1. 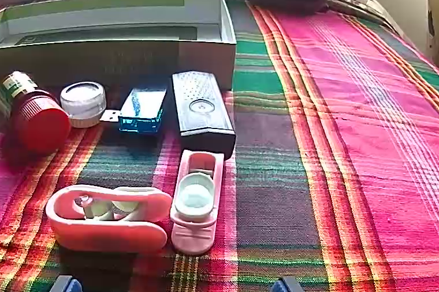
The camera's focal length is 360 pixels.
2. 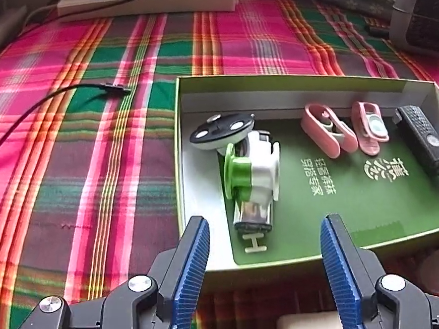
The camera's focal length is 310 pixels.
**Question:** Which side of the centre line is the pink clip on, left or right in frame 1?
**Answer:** left

